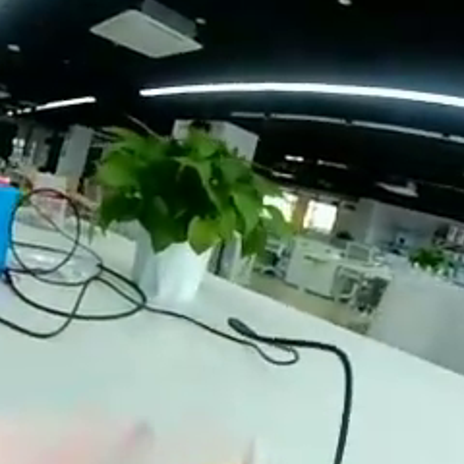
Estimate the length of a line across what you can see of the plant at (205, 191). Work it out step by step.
Real size ≈ 29.6 cm
Edges: (100, 187), (272, 194)
Size in the image = sqrt((272 - 100)^2 + (194 - 187)^2) = 172 px
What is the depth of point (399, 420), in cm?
45.8
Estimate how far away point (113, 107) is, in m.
5.097
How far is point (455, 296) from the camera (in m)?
0.833
